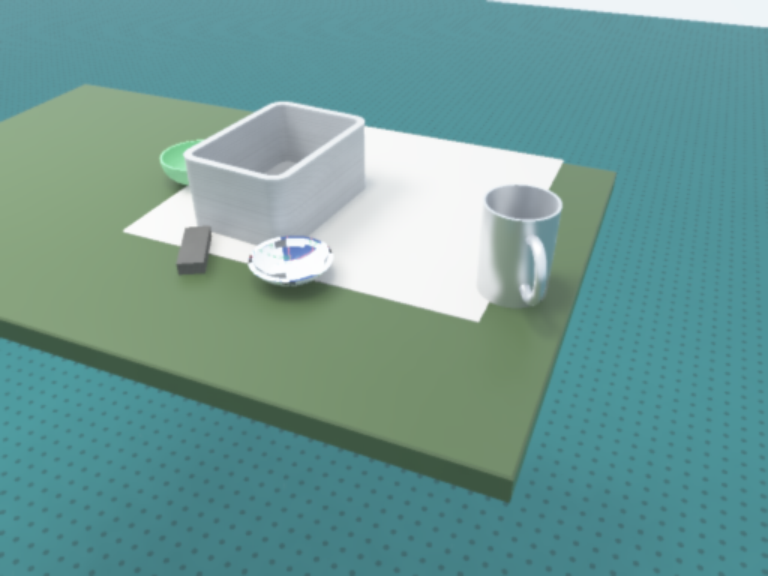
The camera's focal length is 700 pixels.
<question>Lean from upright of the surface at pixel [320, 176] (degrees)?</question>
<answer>0</answer>
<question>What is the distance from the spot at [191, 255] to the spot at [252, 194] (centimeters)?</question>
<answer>8.9</answer>
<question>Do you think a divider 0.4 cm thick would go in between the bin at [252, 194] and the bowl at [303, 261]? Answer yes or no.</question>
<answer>Yes</answer>
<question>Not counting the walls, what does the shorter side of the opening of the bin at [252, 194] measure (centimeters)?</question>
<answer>11.6</answer>
